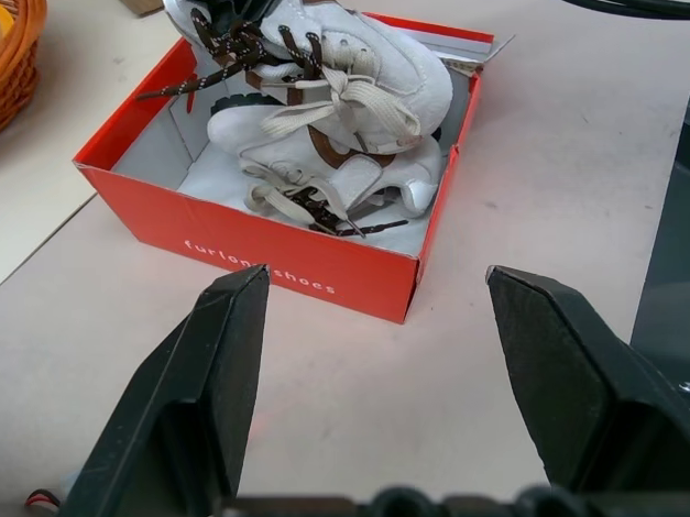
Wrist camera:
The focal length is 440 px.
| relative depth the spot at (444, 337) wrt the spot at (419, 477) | 1.6 inches |
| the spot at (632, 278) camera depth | 11.1 inches |
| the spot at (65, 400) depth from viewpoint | 10.0 inches |
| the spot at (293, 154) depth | 11.2 inches |
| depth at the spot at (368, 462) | 9.1 inches |
